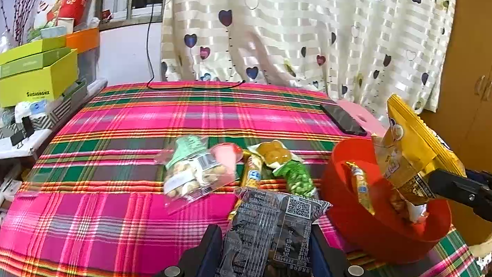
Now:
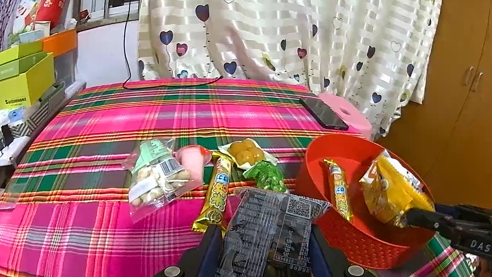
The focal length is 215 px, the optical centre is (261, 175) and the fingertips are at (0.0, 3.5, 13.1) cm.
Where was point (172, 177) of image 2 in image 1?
[208, 171]
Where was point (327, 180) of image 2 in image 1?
[350, 181]
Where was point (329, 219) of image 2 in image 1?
[353, 215]
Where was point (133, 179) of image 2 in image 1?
[169, 172]
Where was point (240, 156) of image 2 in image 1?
[269, 156]
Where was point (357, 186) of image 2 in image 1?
[377, 186]
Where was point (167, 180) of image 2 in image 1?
[204, 174]
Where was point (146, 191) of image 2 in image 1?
[182, 183]
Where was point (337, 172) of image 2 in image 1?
[359, 173]
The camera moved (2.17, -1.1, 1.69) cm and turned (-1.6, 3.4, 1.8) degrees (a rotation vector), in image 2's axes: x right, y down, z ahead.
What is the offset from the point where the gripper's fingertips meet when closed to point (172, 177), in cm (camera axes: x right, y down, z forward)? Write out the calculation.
In image 1: (208, 171)
Lens distortion: too large to triangulate
Depth ~ 21.4 cm
Right of the camera ~ -9.4 cm
Down from the camera ~ 0.3 cm
Offset = (right, down, depth) - fingertips = (-9.4, 0.3, 21.4) - (0.0, 3.5, 13.1) = (-9.4, -3.2, 8.3) cm
Between the fingers? no
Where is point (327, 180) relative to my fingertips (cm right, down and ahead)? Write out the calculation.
In image 1: (350, 181)
Lens distortion: small
With the camera's turn undone = (350, 181) rotated by (1.6, -3.4, -1.8) degrees = (335, 172)
Shift in x = 335 - 327 = 8 px, too small to triangulate
Depth ~ 30.5 cm
Right of the camera ~ 9.7 cm
Down from the camera ~ 0.8 cm
Offset = (right, down, depth) - fingertips = (9.7, 0.8, 30.5) - (0.0, 3.5, 13.1) = (9.7, -2.7, 17.4) cm
Between the fingers? no
